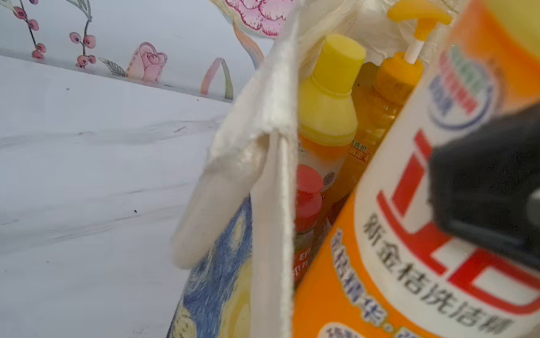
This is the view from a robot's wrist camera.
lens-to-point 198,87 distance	661mm
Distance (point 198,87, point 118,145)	193mm
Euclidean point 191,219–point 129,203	345mm
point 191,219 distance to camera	125mm
